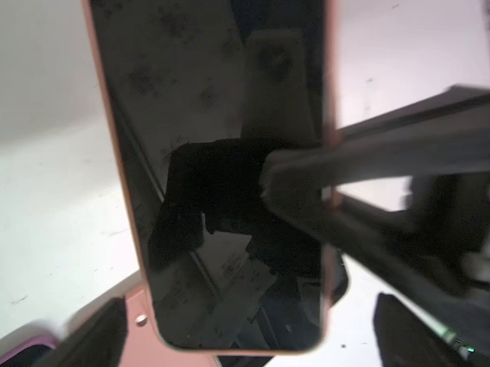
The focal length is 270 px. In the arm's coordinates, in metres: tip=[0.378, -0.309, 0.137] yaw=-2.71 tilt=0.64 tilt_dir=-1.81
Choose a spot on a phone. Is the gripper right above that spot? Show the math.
Phone: pixel (204, 1)
Going straight down, the gripper lands at: (232, 290)
Error right in the image ~ -0.019 m
Error up in the image ~ 0.095 m
Image right, in the arm's axes = (cos(yaw), sin(yaw)) = (cos(-2.71), sin(-2.71)) = (-0.908, -0.418)
Image up, in the arm's axes = (-sin(yaw), cos(yaw)) = (0.418, -0.908)
Move = error right * image right + error up * image up = -0.019 * (-0.908, -0.418) + 0.095 * (0.418, -0.908) = (0.057, -0.078) m
New position = tip + move = (0.378, -0.309) + (0.057, -0.078) = (0.435, -0.387) m
Distance to move = sqrt(0.057**2 + (-0.078)**2) = 0.097 m
Lined up (within 0.02 m)? 0.097 >= 0.02, so no
